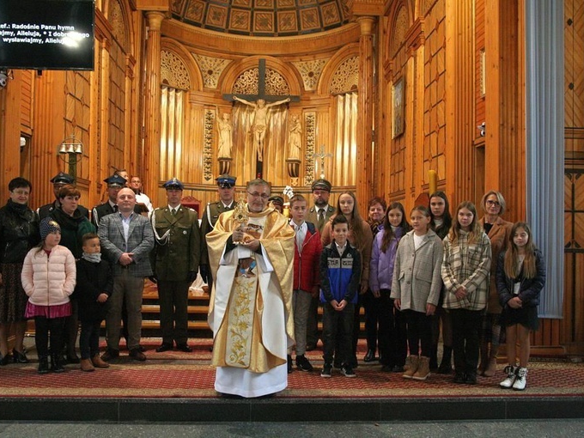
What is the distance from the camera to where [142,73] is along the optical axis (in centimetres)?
1376

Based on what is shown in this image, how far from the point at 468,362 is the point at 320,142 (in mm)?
10851

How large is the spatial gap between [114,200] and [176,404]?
3162 mm

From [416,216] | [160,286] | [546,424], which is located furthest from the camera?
[160,286]

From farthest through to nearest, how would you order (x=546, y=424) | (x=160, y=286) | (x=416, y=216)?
1. (x=160, y=286)
2. (x=416, y=216)
3. (x=546, y=424)

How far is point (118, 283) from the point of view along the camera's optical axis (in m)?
5.99

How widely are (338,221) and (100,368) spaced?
2684mm

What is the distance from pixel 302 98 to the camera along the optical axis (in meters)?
15.7

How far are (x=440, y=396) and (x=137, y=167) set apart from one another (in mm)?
10266

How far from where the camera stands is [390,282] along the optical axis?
5.79 metres

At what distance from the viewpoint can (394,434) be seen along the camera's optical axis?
168 inches

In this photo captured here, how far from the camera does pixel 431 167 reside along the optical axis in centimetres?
1015

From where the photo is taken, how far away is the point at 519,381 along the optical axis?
198 inches

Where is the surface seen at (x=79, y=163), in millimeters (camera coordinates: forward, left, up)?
(9273, 3370, 878)

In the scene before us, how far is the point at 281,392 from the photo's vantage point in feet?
15.7

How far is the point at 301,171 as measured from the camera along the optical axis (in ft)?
50.8

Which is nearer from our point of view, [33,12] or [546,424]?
[546,424]

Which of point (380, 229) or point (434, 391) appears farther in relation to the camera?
point (380, 229)

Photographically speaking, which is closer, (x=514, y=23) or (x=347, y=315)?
(x=347, y=315)

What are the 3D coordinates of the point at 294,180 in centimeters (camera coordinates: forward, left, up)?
(1530, -5, 99)

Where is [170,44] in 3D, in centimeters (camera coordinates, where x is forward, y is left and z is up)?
(1478, 306, 440)

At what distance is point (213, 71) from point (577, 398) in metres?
12.8

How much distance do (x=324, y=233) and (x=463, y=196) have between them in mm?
3285
